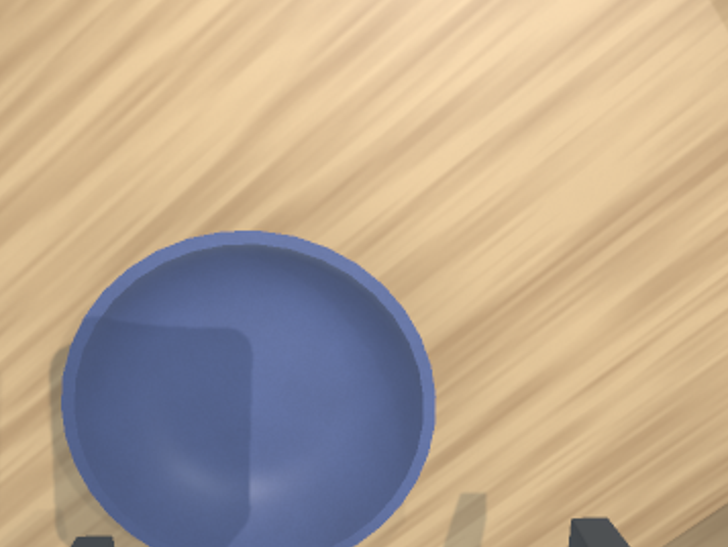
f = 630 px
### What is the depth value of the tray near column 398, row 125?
The camera is 16.0 cm from the tray near column 398, row 125.

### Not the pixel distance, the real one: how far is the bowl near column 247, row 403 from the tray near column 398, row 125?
8.2 cm

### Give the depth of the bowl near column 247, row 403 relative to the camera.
The depth is 16.7 cm.

